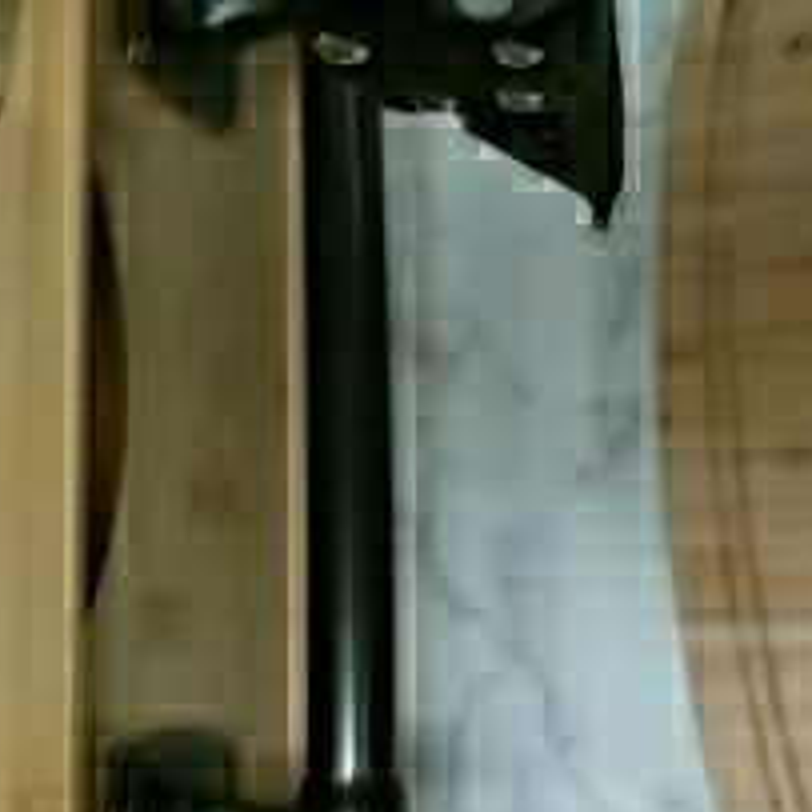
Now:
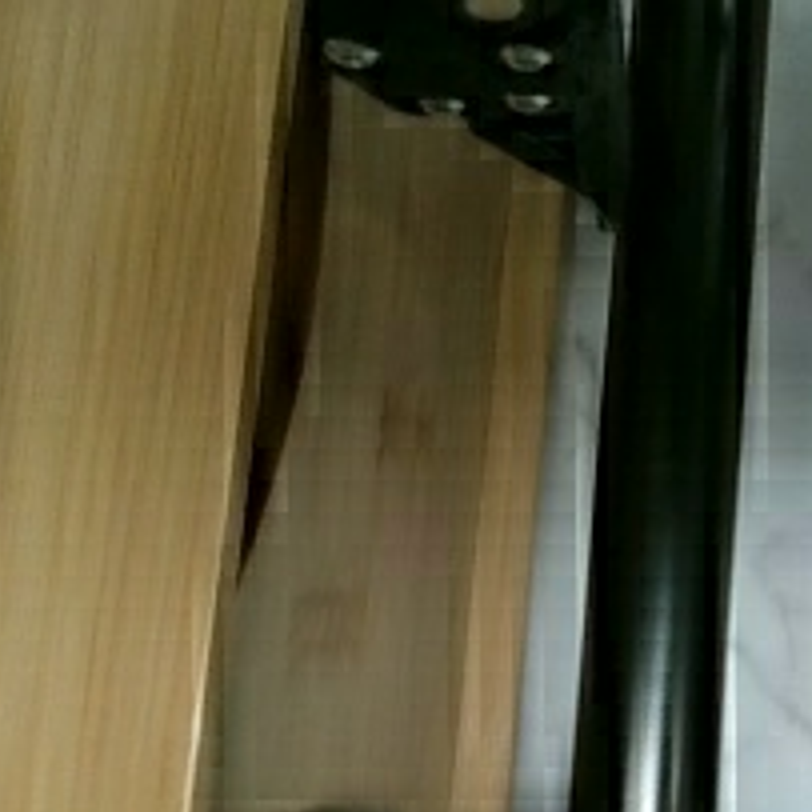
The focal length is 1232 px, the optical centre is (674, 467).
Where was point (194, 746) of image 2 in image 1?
[69, 676]
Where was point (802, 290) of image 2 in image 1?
[496, 375]
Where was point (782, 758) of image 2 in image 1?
[511, 685]
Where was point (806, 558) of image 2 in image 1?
[514, 552]
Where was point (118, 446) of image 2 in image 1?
[17, 530]
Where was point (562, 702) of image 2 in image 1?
hidden
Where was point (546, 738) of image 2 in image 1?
hidden
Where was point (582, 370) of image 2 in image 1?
hidden
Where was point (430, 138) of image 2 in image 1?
[209, 323]
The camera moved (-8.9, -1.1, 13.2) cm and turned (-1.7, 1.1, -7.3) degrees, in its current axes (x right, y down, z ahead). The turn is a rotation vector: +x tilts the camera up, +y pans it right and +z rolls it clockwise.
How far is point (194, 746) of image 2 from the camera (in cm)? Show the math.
Same point in image 1: (69, 676)
Lens distortion: small
Without the rotation = (69, 676) rotated by (1.7, -1.1, 7.3) degrees = (22, 560)
Disparity in y = 560 - 746 = -186 px
Pixels from centre = 560 - 467 = 93 px
Depth = (focal length * move down - pixels from centre * move ahead) / disparity = (1232 * (-1.1) - 93 * 13.2) / (-186) = (-1355.2 - 1227.6) / (-186) = -2582.8 / (-186) = 13.9 cm
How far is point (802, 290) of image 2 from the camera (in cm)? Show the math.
Same point in image 1: (496, 375)
Lens distortion: small
Without the rotation = (496, 375) rotated by (1.7, -1.1, 7.3) degrees = (487, 314)
Disparity in x = 487 - 802 = -315 px
Pixels from centre = 487 - 674 = -187 px
Depth = (focal length * move right - pixels from centre * move ahead) / disparity = (1232 * (-8.9) - (-187) * 13.2) / (-315) = (-10964.8 - (-2468.4)) / (-315) = -8496.4 / (-315) = 27.0 cm
